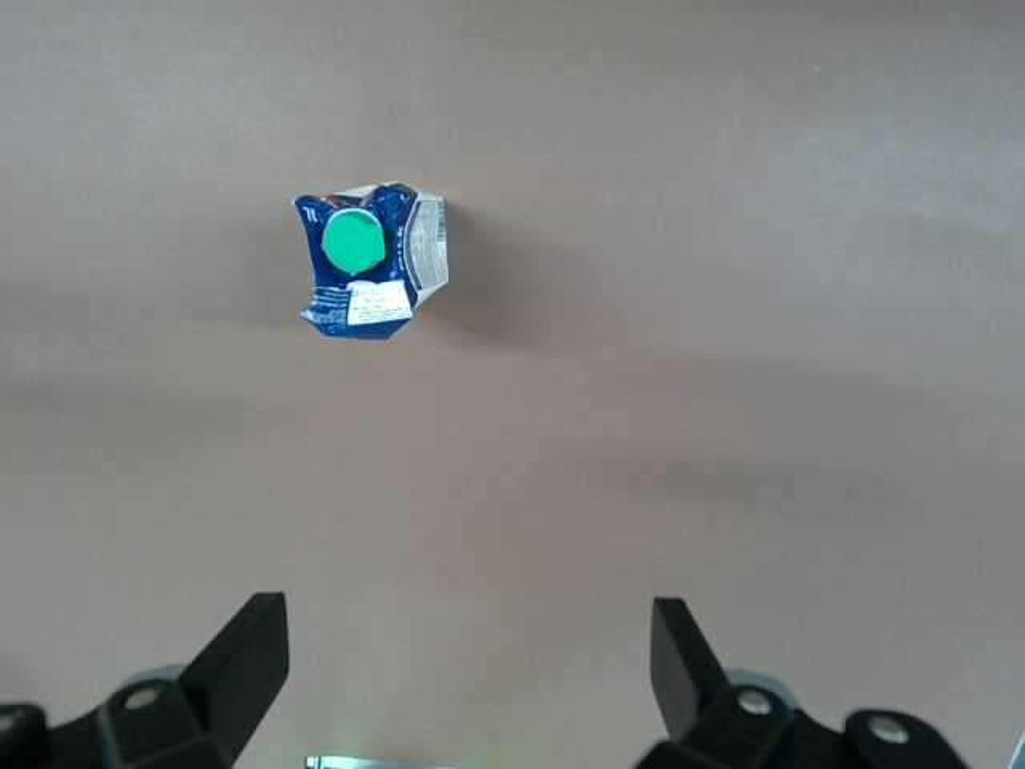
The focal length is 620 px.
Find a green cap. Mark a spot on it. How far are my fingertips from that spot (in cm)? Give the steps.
Where the fingertips would meet: pixel (475, 612), depth: about 16.4 cm
Green cap: pixel (354, 239), depth: about 32.9 cm
Ahead = object depth - fingertip depth = 32.9 - 16.4 = 16.5 cm
Right of the fingertips: about -7.5 cm
Down from the fingertips: about -13.8 cm
Straight-line distance = sqrt(ahead^2 + right^2 + down^2) = sqrt(16.5^2 + (-7.5)^2 + (-13.8)^2) = 22.8 cm
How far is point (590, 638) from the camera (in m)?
0.623
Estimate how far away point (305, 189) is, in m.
0.504
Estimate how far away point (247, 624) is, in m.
0.130
